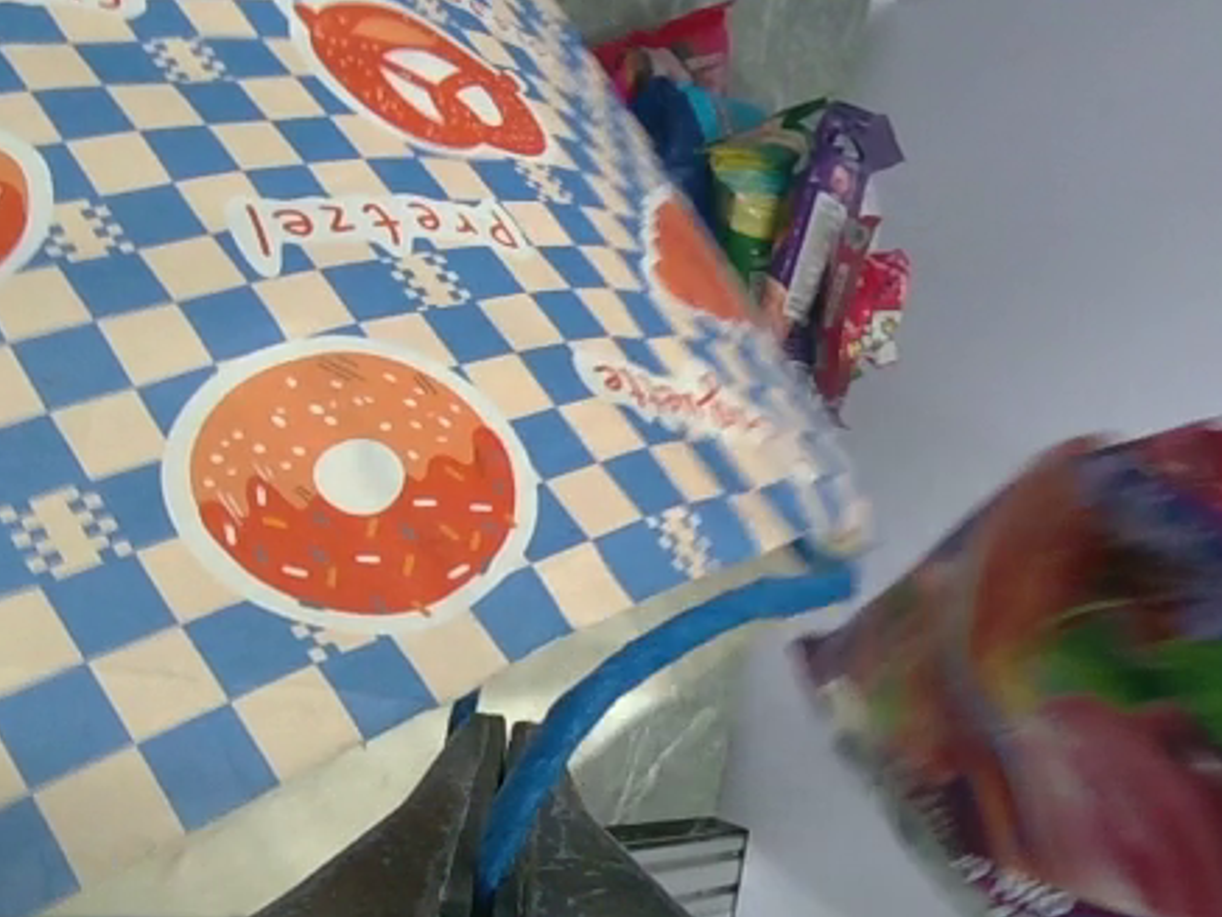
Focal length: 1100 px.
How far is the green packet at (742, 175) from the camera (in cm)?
53.7
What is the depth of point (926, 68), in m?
0.891
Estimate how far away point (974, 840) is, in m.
0.198
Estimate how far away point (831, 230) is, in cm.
54.0
